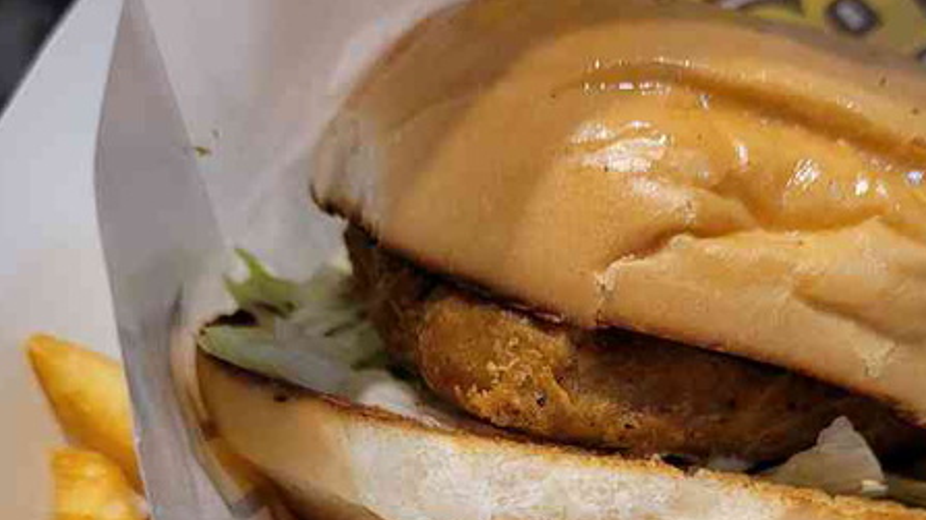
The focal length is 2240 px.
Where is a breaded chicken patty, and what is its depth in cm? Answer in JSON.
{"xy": [603, 378], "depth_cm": 27.6}
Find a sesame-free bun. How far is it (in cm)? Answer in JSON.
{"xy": [589, 508], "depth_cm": 27.2}
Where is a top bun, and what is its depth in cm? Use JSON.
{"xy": [736, 199], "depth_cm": 27.3}
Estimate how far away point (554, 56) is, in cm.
28.1
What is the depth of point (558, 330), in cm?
27.5
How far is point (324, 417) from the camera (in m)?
0.281
